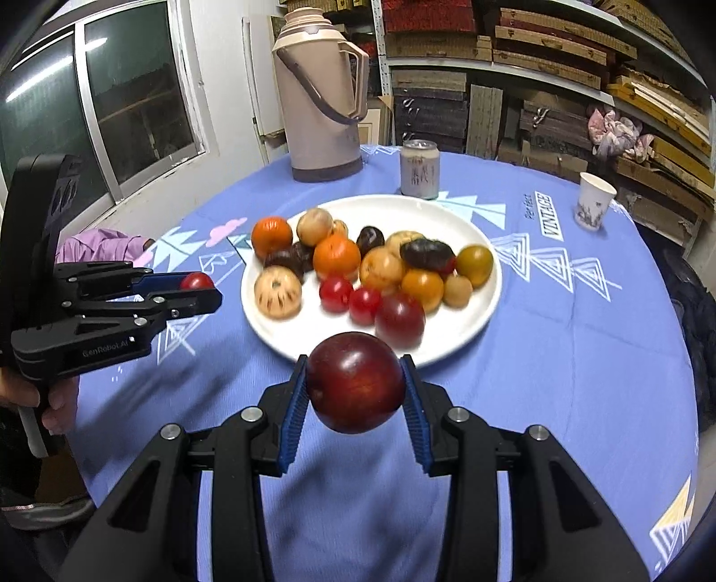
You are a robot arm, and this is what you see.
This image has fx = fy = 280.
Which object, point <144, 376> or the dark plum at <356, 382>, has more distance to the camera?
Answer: I think point <144, 376>.
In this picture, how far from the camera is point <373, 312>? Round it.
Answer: Maybe 23 cm.
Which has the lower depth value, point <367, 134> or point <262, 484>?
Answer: The nearer one is point <262, 484>.
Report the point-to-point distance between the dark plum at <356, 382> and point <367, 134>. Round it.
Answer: Around 147 cm.
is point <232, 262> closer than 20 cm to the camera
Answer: no
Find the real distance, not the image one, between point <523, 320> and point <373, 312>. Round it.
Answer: 15 cm
